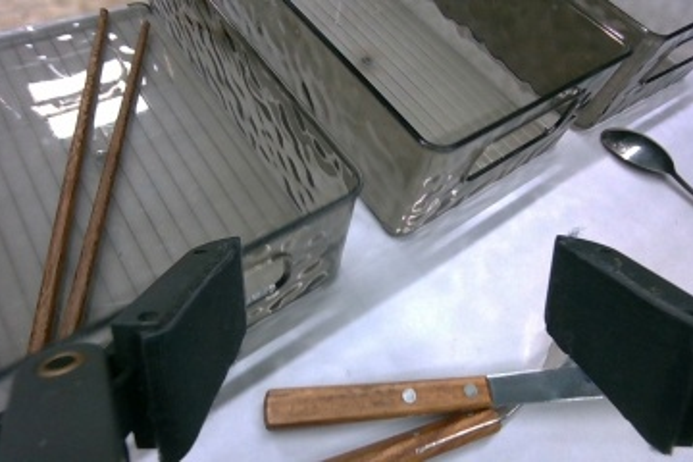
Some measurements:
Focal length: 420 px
- How much length does the knife handle at (345, 403) have, in cm? No need to be exact.
= 10
- How far is the wooden chopstick at (52, 266) located from the knife handle at (345, 403), in cm? No need to be exact.
= 15
- distance camera the knife handle at (345, 403)
Give it in cm. No need to be exact.
= 18
